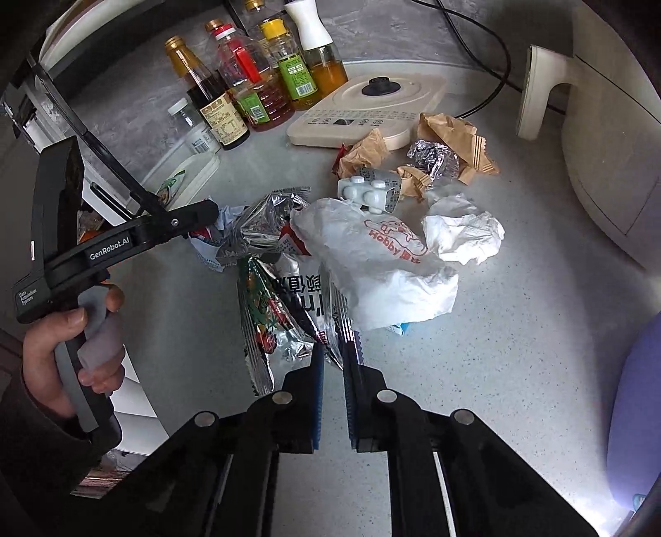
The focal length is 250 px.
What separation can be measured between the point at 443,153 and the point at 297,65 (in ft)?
1.028

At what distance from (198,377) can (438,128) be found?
0.289 meters

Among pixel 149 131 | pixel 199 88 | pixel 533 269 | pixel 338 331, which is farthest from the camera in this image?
pixel 149 131

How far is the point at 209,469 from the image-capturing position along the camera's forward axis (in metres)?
0.052

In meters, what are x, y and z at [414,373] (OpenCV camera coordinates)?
(0.051, 0.055, 0.143)

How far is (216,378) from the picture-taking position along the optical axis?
0.601 feet

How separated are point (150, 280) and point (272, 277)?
260 mm

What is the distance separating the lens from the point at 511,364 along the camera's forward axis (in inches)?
4.81

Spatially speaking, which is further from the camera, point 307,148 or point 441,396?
point 307,148

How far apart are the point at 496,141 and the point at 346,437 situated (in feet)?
1.039

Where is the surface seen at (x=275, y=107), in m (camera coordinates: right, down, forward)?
(-0.091, -0.291, 0.339)

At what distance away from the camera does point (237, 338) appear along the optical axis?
19.4 cm

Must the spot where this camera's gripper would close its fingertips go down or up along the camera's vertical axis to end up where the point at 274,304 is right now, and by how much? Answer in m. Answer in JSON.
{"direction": "up", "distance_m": 0.026}

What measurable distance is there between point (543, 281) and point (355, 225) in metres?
0.143

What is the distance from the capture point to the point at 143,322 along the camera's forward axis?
0.814 ft

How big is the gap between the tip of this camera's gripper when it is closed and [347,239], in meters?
0.060

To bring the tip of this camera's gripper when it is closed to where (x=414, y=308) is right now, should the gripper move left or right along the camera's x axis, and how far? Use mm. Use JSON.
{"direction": "right", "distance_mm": 40}

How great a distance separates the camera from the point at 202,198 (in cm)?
32.6

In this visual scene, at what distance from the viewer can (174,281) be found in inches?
10.15

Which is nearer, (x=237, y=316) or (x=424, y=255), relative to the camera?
(x=424, y=255)

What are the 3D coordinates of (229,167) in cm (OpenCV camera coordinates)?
(-15.9, -18.1, 34.5)

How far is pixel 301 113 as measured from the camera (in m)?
0.365

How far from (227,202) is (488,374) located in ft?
1.060

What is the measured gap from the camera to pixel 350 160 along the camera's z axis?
198 mm

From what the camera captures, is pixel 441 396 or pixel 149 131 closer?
pixel 441 396

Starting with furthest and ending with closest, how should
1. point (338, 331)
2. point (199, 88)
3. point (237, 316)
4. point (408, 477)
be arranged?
point (199, 88)
point (237, 316)
point (338, 331)
point (408, 477)

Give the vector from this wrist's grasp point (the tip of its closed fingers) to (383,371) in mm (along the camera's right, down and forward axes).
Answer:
(32, 19, 20)
